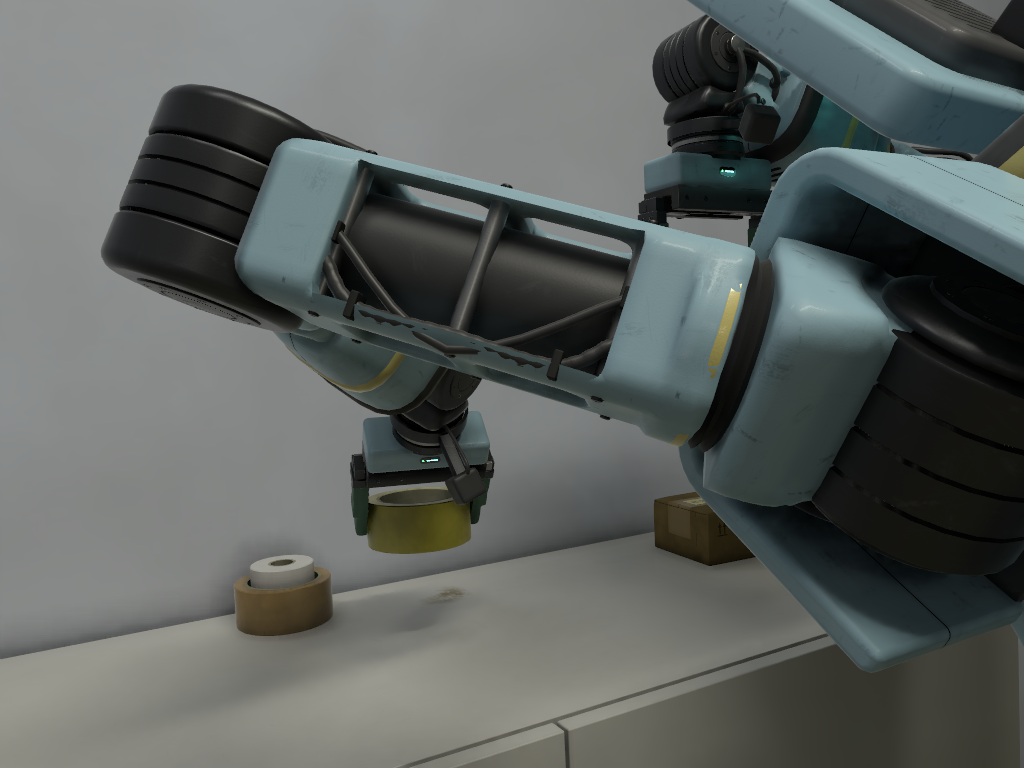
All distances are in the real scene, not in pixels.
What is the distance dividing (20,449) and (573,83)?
83.4cm

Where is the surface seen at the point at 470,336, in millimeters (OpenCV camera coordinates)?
(-17, -19, 333)

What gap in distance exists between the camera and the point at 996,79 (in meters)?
0.508

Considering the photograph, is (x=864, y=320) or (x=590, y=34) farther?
(x=590, y=34)

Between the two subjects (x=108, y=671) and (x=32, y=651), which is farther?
(x=32, y=651)

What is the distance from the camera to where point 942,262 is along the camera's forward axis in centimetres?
39.0

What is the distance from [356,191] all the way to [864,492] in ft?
0.800

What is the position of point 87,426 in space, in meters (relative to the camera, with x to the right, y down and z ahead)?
(-0.452, 0.045, 0.874)

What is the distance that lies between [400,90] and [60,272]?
45.4 centimetres

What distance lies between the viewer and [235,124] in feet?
1.170

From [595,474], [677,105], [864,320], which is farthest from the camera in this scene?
[595,474]

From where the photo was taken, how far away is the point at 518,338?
0.330 meters

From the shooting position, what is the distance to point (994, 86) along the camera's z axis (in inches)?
19.61

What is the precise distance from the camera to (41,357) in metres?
0.852

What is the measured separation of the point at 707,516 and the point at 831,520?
71.1 cm

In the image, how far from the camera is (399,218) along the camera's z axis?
1.175 ft

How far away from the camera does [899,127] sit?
1.501ft

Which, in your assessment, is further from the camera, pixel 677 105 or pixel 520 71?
pixel 520 71

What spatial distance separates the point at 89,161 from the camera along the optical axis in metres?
0.869

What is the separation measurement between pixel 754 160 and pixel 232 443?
639 mm

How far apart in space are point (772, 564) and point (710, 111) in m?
0.465

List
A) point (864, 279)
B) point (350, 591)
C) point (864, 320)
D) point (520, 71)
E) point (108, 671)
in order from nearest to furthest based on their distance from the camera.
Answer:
point (864, 320)
point (864, 279)
point (108, 671)
point (350, 591)
point (520, 71)

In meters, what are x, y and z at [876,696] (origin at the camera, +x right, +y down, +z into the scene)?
(0.356, 0.305, 0.801)
